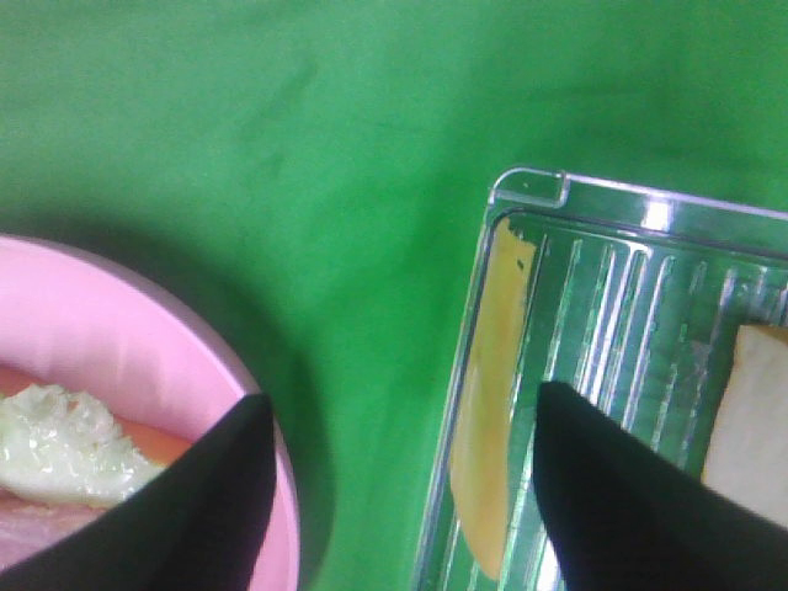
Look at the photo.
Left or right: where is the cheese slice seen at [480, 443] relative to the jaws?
Right, that's it.
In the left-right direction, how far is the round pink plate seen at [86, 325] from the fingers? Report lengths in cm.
Close to 11.2 cm to the left.
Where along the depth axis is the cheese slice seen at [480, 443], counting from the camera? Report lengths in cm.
I'd estimate 15.4 cm.
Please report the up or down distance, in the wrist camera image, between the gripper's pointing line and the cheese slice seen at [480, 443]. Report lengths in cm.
Jog 2.2 cm down.
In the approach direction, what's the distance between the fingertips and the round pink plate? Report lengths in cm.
10.9 cm forward.
